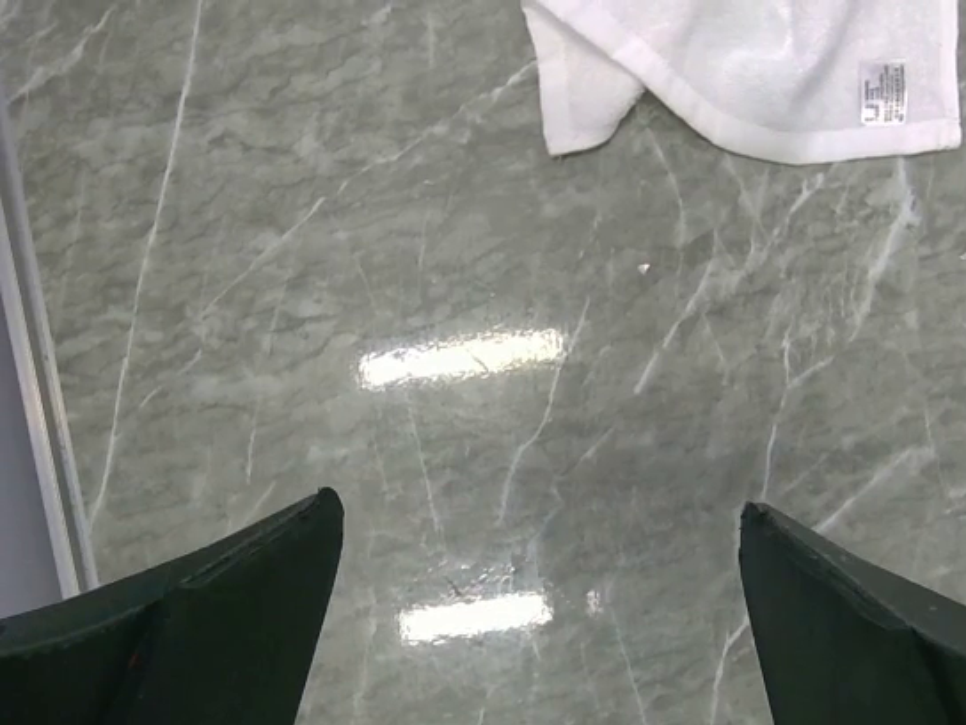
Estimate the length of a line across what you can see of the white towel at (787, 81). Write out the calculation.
Real size: about 22.3 cm
Edges: (540, 81), (956, 81)
Size in pixels = 956 - 540 = 416 px
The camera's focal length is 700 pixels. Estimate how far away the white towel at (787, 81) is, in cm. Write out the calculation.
Distance = focal length * real size / size in pixels = 700 * 22.3 / 416 = 37.5 cm
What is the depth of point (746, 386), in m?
0.38
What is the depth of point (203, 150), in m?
0.37
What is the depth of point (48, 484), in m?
0.38
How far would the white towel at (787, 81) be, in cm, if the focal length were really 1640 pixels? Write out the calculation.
Distance = focal length * real size / size in pixels = 1640 * 22.3 / 416 = 87.9 cm
